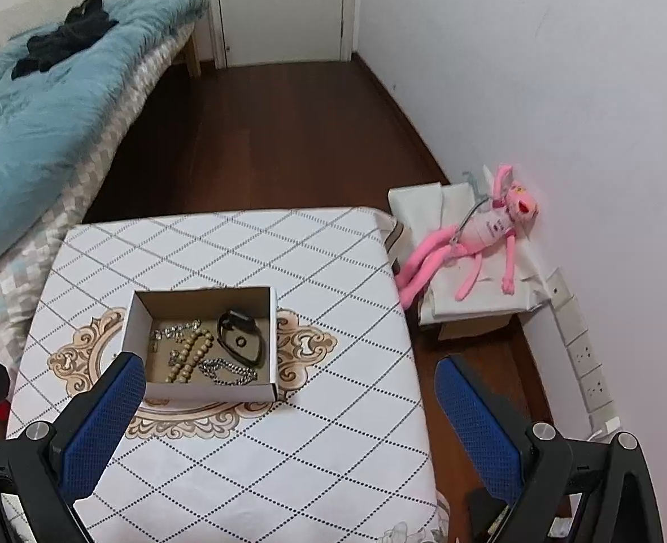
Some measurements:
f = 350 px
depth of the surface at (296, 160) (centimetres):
138
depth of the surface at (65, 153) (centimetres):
52
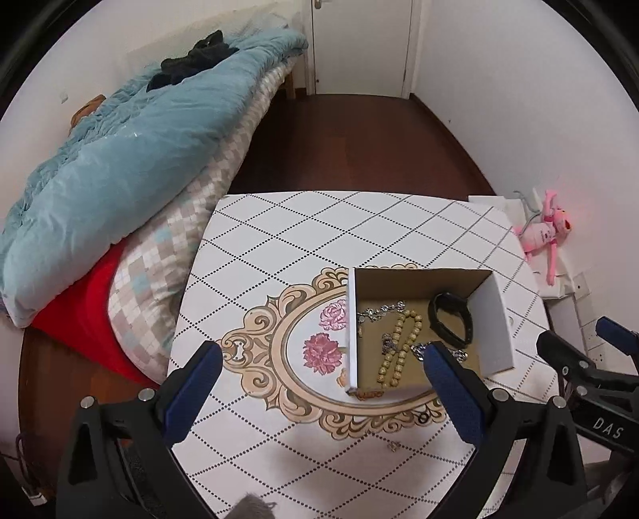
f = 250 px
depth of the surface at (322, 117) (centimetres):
148
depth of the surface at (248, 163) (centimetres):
119
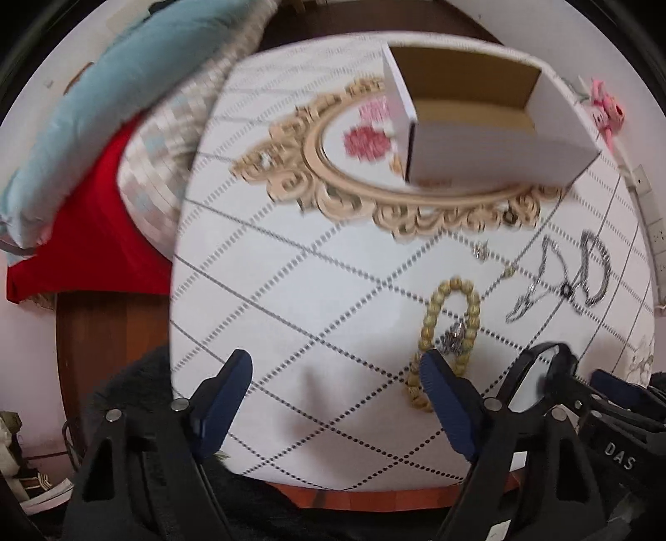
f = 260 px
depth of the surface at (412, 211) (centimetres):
19
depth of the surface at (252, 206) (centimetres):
22
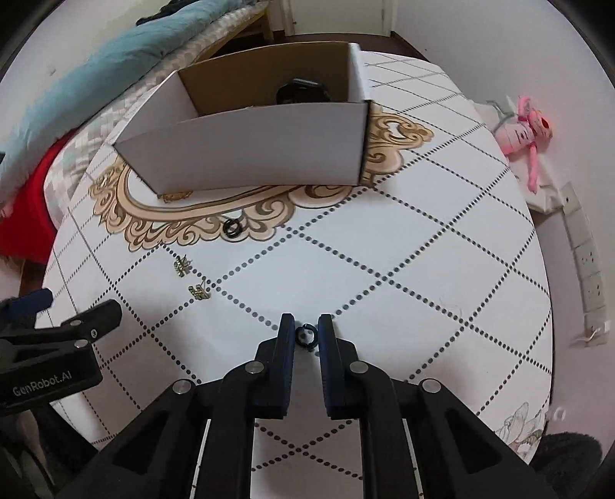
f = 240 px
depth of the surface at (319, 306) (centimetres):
13
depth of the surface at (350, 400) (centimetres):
6
